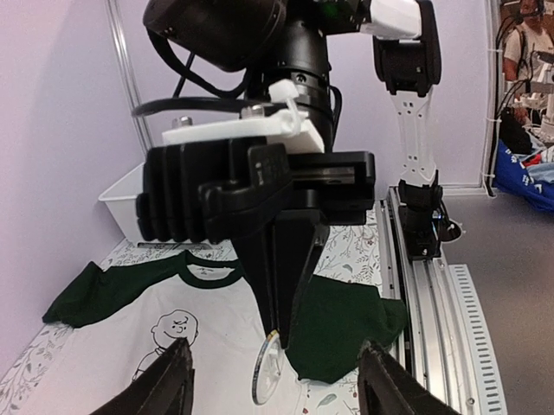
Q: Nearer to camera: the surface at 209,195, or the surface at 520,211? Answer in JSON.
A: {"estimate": "surface at 209,195"}
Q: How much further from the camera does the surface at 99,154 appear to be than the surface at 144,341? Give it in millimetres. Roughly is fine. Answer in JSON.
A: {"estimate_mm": 264}
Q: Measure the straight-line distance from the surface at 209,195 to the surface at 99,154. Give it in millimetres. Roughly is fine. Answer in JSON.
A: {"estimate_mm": 820}
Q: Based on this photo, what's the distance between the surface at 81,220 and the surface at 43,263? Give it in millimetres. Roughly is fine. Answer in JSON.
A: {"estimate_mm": 160}
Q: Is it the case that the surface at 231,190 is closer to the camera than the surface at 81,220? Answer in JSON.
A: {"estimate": true}
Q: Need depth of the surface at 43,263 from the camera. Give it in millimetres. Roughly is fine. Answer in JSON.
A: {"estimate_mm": 528}
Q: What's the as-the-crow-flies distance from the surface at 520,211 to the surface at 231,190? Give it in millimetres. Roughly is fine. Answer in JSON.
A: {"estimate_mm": 811}
